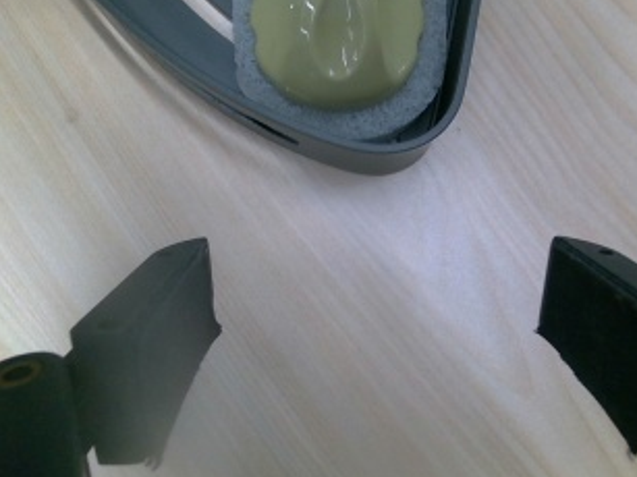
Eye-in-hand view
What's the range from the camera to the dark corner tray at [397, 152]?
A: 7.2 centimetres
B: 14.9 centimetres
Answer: B
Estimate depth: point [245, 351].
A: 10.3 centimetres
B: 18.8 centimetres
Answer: B
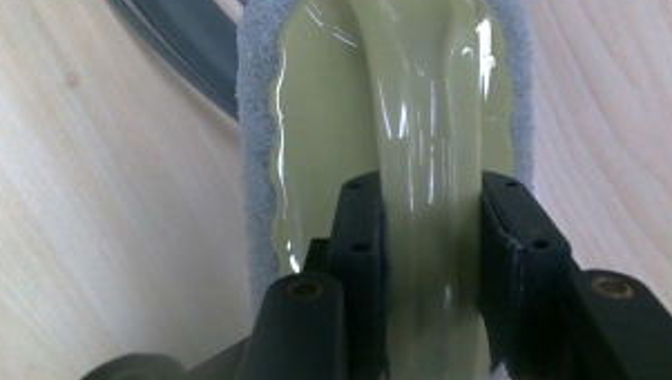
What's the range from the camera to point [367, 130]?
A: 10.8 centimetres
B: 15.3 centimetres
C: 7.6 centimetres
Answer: A
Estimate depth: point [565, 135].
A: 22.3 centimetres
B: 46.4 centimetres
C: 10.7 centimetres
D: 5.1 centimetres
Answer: A
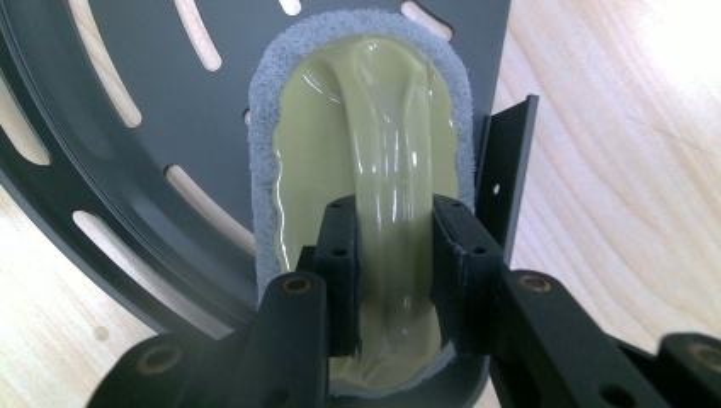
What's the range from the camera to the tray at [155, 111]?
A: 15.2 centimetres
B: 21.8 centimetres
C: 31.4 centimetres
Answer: A
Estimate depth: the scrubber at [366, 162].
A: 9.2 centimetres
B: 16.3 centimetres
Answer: A
